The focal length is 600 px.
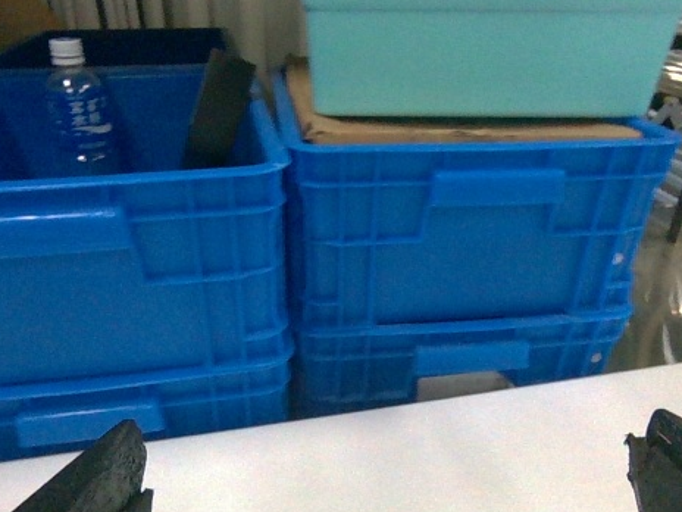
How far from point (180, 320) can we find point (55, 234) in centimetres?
10.3

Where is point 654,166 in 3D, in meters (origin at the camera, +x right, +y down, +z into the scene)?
(0.254, -0.072, 0.486)

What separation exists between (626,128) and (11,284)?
19.66 inches

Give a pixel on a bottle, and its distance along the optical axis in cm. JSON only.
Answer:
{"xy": [77, 102], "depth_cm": 64.7}

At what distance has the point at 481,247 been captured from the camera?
0.49 m

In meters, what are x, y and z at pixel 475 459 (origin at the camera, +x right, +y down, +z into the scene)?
(0.102, 0.154, 0.437)

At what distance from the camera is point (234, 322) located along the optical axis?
1.438 feet

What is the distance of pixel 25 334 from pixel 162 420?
11.6cm

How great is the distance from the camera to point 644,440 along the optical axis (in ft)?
0.32

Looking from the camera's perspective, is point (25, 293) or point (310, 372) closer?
point (25, 293)

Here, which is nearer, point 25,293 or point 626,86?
point 25,293

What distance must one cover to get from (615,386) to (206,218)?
0.38 meters

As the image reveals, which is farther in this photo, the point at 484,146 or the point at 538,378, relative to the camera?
the point at 538,378

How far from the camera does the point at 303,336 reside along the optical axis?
49.7cm

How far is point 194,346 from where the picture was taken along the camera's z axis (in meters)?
0.44

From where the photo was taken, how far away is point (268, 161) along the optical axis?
41.6 centimetres

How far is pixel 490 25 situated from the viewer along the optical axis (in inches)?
19.34

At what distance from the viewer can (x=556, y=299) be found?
52.9 centimetres
